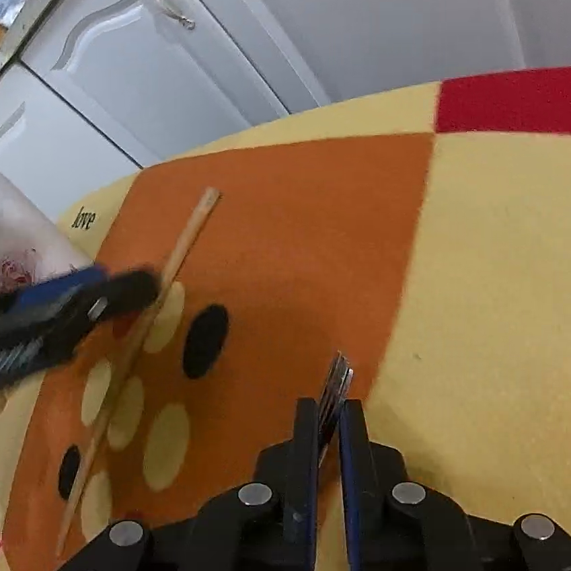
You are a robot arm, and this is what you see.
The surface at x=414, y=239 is 0.0cm above the table.
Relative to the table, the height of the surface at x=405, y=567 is 4.8cm.
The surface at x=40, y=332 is 7.8cm above the table.
